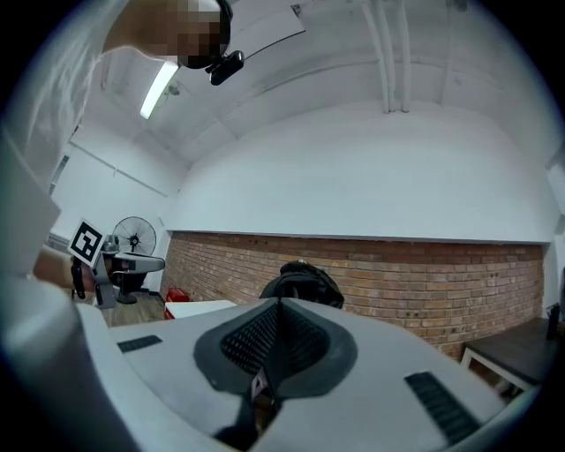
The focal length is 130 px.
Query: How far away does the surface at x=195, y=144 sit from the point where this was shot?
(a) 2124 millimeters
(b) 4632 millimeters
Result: (a)
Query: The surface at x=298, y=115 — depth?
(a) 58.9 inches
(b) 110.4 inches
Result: (a)
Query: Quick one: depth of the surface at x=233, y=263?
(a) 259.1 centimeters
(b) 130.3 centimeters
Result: (b)
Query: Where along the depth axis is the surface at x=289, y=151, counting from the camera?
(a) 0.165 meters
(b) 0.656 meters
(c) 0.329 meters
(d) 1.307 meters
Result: (d)
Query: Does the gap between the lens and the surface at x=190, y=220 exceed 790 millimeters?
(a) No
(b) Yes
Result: (b)
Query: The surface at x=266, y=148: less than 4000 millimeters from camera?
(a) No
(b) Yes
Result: (b)
